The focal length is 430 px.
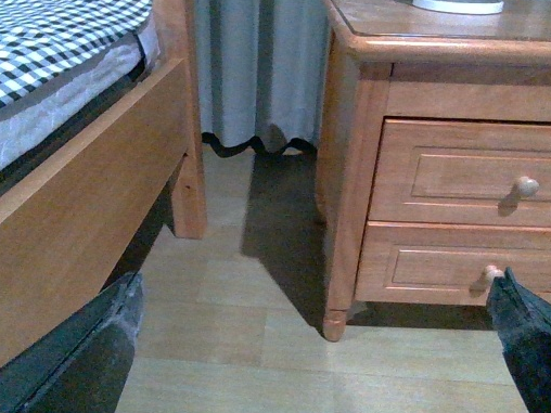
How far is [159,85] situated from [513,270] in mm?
545

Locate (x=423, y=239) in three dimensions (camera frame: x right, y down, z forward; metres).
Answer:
(0.196, 0.043, 0.573)

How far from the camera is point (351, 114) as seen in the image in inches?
19.40

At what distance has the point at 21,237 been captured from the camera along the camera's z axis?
305 millimetres

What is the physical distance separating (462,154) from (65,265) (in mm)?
435

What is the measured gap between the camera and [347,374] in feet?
2.13

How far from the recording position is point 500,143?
49.5 cm

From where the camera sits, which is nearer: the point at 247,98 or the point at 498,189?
the point at 498,189

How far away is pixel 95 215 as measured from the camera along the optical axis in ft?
1.39

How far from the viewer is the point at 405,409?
1.978 ft

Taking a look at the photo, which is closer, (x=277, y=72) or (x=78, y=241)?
(x=78, y=241)

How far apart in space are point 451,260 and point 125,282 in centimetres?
57.1

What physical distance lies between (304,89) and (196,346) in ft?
2.40

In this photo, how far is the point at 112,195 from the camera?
1.505ft

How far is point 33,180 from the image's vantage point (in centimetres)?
33.0

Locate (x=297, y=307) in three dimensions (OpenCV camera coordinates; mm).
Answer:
(39, 177, 763)

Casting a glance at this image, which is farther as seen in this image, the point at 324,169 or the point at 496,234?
the point at 324,169

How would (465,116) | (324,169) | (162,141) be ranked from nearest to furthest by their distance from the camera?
(465,116) → (162,141) → (324,169)

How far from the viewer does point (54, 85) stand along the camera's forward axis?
0.39 metres

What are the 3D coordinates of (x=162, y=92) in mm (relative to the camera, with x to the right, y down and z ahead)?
(-154, -155, 586)

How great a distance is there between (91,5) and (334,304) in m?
0.52

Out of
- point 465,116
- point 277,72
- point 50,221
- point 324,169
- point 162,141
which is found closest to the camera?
point 50,221

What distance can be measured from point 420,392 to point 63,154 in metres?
0.56
